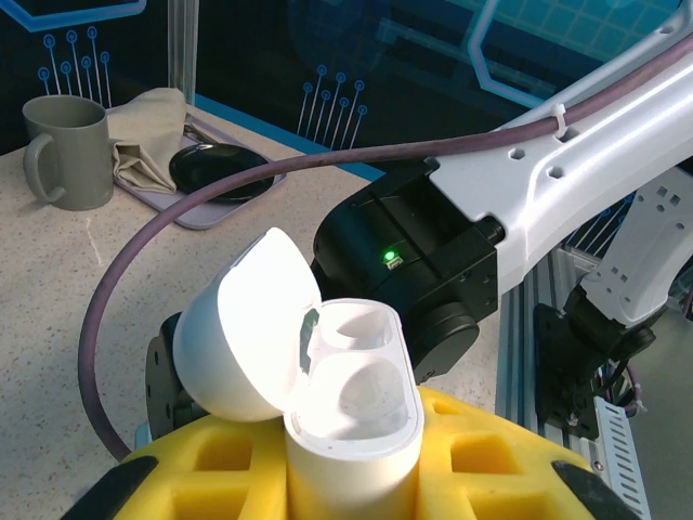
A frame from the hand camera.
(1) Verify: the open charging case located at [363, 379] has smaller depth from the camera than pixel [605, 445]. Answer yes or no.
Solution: Yes.
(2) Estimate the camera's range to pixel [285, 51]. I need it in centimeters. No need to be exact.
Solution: 75cm.
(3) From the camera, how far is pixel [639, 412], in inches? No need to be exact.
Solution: 21in.
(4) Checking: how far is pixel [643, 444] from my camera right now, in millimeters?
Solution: 493mm.
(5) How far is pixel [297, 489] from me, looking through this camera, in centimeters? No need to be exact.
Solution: 6cm.
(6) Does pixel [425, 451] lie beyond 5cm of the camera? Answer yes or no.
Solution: Yes.
